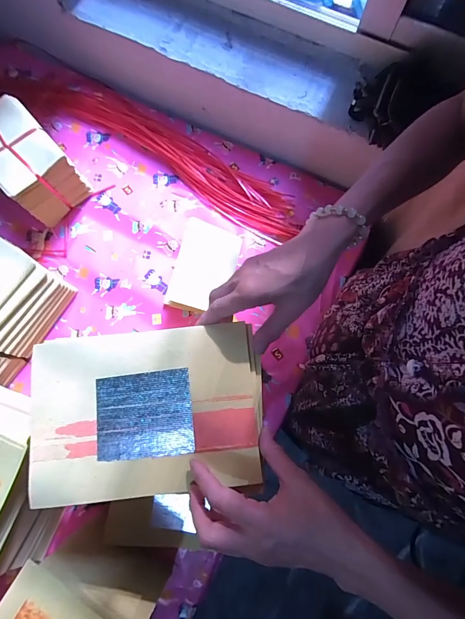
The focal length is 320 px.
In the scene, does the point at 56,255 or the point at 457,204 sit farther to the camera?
the point at 56,255

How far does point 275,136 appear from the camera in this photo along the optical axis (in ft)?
2.066

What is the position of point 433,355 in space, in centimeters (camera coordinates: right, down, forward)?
(15.1, 3.5, 24.4)

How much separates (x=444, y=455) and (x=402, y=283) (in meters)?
0.151

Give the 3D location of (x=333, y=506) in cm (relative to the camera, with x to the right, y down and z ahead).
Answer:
(8.7, 16.9, 27.7)

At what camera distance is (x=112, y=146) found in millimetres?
699

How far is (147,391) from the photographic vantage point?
13.29 inches

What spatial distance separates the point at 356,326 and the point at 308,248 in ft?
0.601

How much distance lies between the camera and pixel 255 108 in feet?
1.949

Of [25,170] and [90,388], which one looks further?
[25,170]

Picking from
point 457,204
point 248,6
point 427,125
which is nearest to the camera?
point 427,125

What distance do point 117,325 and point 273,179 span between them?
0.431m

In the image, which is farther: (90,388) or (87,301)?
(87,301)

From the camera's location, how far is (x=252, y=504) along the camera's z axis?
0.270 meters

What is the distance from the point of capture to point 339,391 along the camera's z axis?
0.420 meters

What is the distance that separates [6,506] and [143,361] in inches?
10.15

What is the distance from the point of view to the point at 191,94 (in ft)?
2.132

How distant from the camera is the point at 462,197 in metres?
0.439

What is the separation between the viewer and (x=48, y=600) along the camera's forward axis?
0.385 m

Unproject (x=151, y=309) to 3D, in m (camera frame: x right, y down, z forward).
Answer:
(-0.157, 0.000, 0.632)

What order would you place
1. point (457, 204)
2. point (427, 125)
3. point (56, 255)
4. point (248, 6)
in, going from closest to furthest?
1. point (427, 125)
2. point (457, 204)
3. point (248, 6)
4. point (56, 255)

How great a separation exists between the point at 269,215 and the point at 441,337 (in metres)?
0.473

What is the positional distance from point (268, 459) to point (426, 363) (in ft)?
0.541
